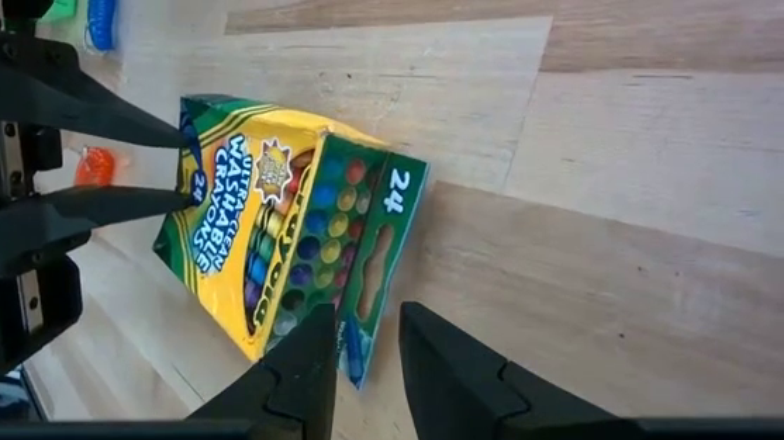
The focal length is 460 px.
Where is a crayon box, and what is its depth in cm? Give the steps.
Position in the image: (283, 245)
Opposite edges: (248, 356), (310, 115)
Span in pixels = √((310 − 248)² + (356 − 115)²) = 249 px
Real span ≈ 7.5 cm
Distance = focal length × real span / span in pixels = 460 × 7.5 / 249 = 13.9 cm
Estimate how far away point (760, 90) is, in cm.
8.2
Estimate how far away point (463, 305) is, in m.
0.122
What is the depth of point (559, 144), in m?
0.106
